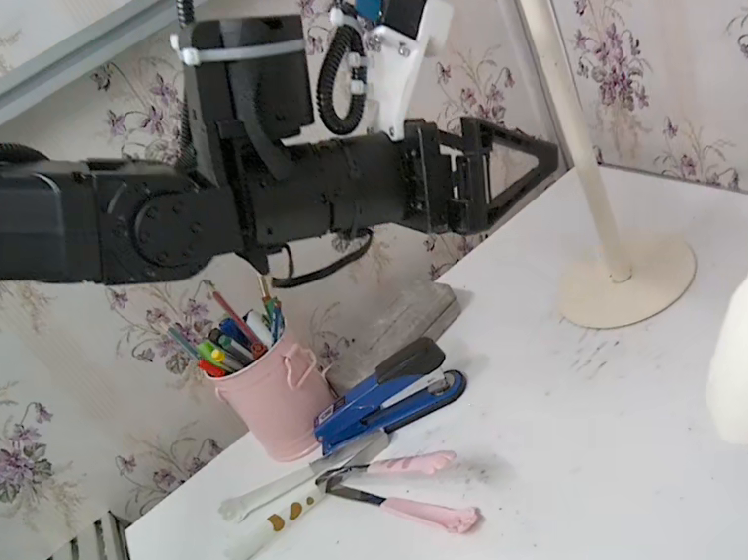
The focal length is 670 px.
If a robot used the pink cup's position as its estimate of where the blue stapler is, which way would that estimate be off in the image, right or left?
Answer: left
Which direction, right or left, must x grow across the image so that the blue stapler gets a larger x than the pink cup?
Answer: right
